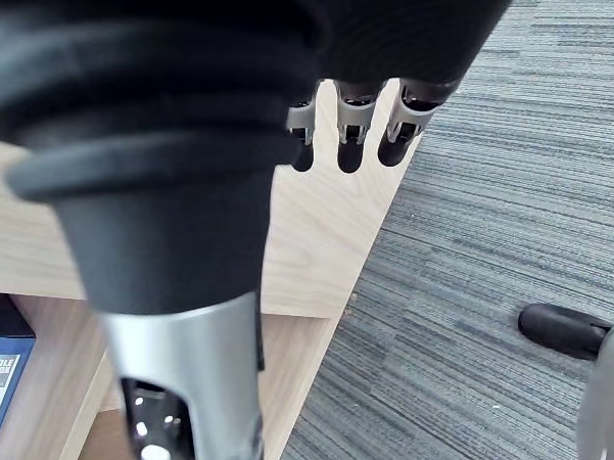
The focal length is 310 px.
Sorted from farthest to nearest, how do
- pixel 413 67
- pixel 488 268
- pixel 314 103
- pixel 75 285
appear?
pixel 488 268 → pixel 75 285 → pixel 314 103 → pixel 413 67

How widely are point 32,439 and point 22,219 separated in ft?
0.864

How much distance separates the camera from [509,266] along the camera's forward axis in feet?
1.723

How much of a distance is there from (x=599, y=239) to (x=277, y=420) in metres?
0.642

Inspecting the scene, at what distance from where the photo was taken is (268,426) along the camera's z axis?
0.599 meters

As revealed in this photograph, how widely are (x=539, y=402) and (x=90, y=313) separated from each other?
0.619 metres

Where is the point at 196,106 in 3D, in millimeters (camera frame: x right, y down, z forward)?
(-17, -19, 48)

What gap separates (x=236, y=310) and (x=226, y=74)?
0.042m

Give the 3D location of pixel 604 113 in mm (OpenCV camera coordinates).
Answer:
(502, -196, 513)

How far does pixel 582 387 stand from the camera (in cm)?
44.0

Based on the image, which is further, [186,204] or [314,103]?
[314,103]

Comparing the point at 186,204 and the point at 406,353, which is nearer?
the point at 186,204

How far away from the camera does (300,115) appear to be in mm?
127

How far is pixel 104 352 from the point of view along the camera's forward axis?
0.265m

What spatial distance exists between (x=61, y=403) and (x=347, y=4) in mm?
378

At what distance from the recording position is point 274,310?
1.403 feet

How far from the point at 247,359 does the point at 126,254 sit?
0.032m

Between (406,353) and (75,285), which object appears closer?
(75,285)

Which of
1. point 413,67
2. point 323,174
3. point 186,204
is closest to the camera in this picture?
point 186,204

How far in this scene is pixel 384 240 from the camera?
2.116 feet

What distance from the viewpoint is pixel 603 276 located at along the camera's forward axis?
1.513 feet

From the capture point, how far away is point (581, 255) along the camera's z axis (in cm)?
48.1

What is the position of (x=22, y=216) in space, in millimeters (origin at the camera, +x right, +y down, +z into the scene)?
(-161, -8, 171)
